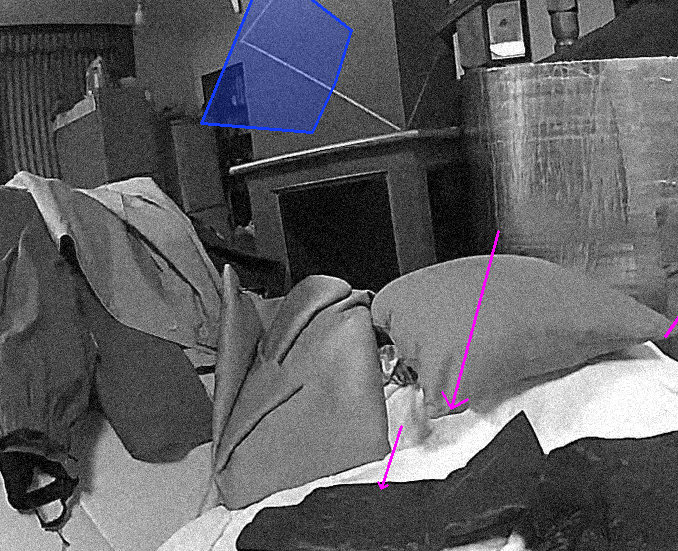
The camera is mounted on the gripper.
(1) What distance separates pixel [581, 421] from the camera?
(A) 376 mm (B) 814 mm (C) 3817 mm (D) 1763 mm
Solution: B
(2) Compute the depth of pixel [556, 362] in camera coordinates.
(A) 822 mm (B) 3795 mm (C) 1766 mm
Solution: A
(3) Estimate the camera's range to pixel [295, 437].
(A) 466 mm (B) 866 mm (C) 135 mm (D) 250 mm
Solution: B
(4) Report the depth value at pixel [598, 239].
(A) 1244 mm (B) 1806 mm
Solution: A
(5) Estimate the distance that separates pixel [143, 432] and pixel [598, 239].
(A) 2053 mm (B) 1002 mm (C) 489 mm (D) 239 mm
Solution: B
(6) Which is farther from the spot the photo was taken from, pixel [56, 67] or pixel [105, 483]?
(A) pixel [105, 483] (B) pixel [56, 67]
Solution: B
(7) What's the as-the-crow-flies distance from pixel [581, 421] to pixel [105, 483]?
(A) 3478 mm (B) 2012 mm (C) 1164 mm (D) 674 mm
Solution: D
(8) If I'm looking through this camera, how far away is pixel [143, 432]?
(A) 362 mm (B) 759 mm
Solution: B
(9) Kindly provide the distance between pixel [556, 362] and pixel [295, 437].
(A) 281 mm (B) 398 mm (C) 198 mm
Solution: B
